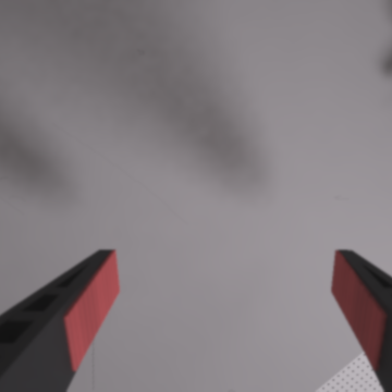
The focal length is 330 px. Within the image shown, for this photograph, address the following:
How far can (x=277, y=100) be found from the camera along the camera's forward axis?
0.126 metres

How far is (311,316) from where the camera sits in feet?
0.502

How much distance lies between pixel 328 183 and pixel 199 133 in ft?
0.190

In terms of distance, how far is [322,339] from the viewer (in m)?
0.156

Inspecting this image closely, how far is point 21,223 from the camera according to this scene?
14.7cm

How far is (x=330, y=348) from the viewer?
0.158 metres

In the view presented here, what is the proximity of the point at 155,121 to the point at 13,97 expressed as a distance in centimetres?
5.4

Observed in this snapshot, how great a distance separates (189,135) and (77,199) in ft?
0.178

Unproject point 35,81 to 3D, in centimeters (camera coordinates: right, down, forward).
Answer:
(-6.0, -4.3, 13.0)

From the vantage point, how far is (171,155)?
13.5cm

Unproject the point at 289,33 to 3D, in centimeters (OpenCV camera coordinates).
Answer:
(3.5, -6.1, 11.9)

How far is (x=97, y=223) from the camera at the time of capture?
0.145 meters

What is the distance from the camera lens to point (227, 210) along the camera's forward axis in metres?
0.140

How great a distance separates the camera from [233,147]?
0.132 meters

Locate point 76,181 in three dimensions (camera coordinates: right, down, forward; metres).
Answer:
(-0.049, -0.006, 0.140)
